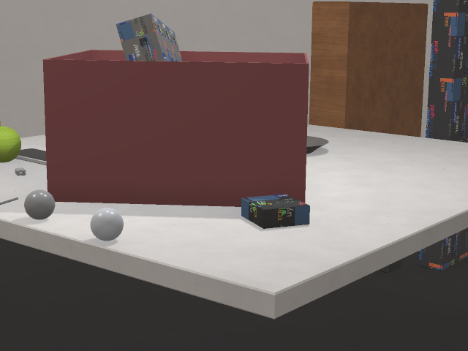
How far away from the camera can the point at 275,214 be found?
115.2cm

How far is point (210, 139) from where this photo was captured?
1.259 m

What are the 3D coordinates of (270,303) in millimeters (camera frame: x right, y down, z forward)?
(39, 138, 896)

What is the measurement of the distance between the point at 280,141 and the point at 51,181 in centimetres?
36.0

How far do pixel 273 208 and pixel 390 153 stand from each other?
68.6 cm

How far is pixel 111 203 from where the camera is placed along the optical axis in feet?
4.225

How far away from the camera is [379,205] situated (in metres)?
1.298

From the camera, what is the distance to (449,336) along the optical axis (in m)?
2.338

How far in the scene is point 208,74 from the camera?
1240 mm

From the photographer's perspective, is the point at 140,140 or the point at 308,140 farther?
the point at 308,140

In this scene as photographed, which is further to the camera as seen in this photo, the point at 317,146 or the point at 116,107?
the point at 317,146

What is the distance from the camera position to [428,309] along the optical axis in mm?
2547

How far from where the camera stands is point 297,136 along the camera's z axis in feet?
4.096

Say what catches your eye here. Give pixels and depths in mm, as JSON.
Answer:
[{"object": "box", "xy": [275, 210], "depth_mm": 1151}]

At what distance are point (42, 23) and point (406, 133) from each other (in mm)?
2113

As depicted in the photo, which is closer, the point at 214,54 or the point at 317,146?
the point at 214,54

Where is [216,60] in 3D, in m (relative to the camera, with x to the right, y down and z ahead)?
(-0.033, -0.212, 1.530)

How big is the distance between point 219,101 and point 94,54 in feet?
1.300
